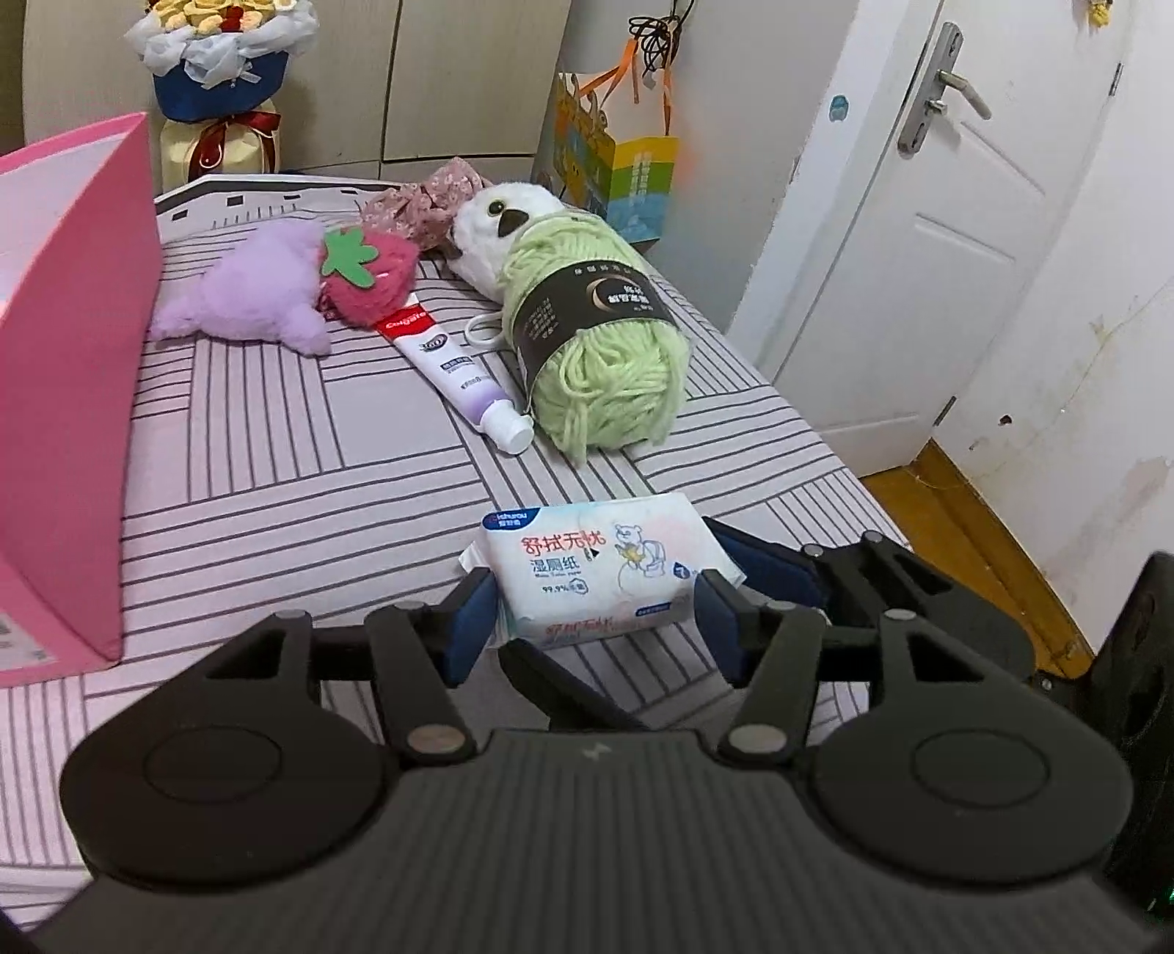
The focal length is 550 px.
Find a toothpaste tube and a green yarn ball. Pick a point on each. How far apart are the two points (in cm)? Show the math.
Toothpaste tube: at (451, 366), depth ~ 25.5 cm
Green yarn ball: at (599, 330), depth ~ 21.9 cm
Gap in the image plane ~ 7.1 cm
Depth gap = 25.5 - 21.9 = 3.6 cm
Straight-line distance = sqrt(gap in the image plane**2 + depth gap**2) = sqrt(7.1**2 + 3.6**2) = 8.0 cm
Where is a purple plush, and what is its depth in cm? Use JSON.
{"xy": [253, 293], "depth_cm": 24.0}
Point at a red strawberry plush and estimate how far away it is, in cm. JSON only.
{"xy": [377, 270], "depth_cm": 26.8}
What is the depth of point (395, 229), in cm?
31.3
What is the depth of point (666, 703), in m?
0.179
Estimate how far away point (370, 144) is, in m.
0.855
